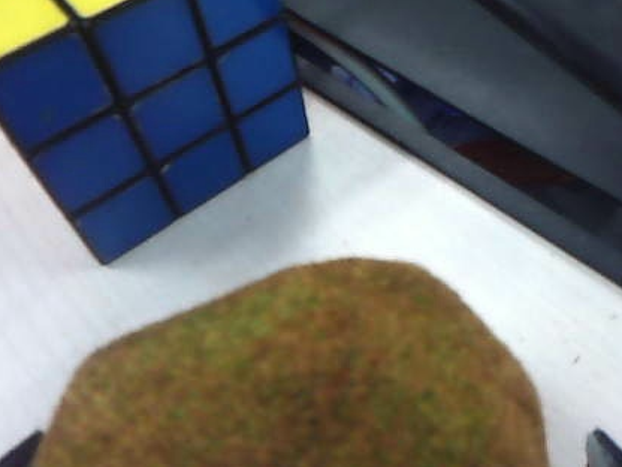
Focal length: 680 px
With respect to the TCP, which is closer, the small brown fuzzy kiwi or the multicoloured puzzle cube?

small brown fuzzy kiwi

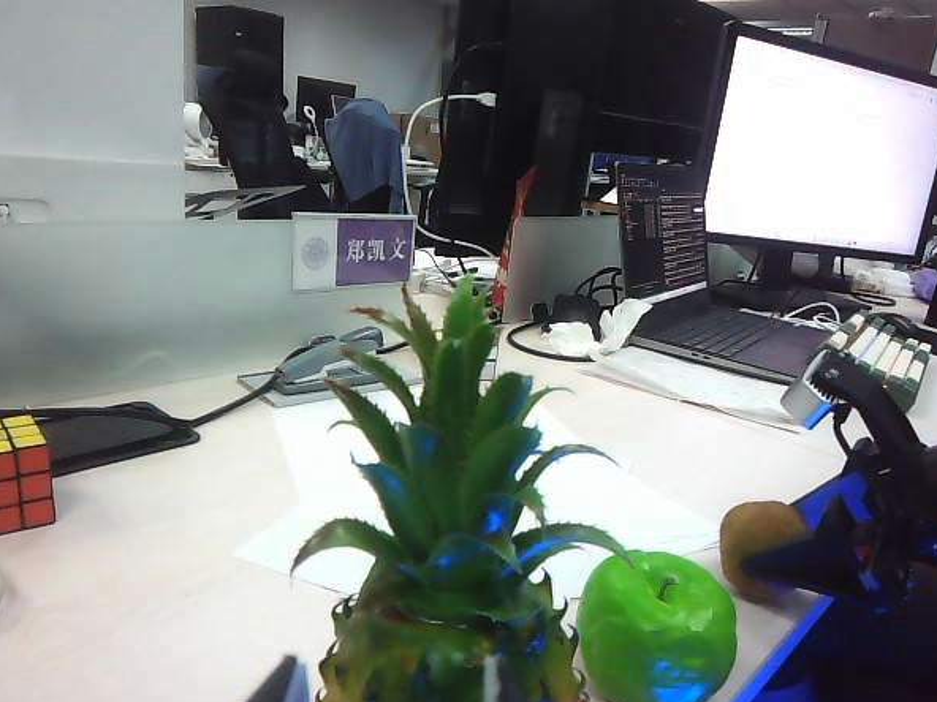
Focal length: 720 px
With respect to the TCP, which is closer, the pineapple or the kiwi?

pineapple

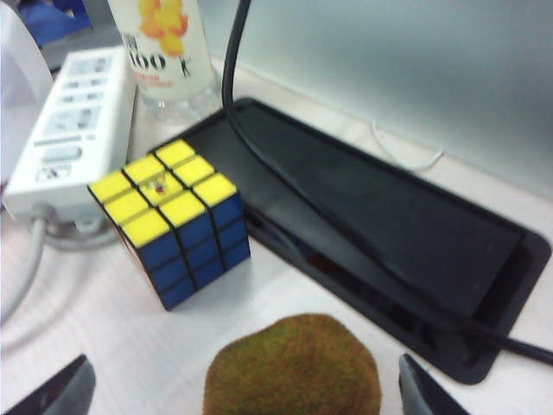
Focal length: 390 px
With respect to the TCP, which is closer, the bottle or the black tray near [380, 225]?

black tray

